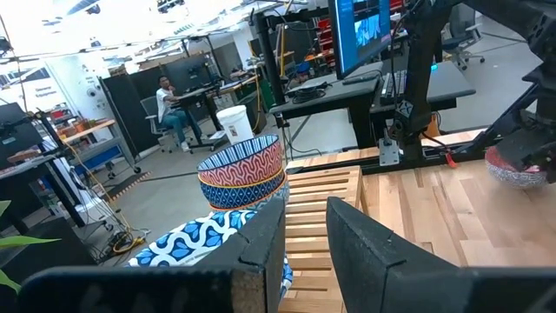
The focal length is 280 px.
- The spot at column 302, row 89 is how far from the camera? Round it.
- Around 1.3 metres.
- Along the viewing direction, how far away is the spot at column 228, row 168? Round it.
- Around 0.3 metres.
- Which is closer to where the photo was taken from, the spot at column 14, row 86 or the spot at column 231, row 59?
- The spot at column 14, row 86.
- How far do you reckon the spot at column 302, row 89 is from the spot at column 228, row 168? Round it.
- Around 1.0 metres.
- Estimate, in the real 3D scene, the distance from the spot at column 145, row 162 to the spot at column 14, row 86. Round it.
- Around 2.1 metres.
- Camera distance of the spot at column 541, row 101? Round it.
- Around 0.4 metres.
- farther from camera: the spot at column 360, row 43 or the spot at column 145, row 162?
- The spot at column 145, row 162.
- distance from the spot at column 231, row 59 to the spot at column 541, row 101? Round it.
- Around 5.3 metres.
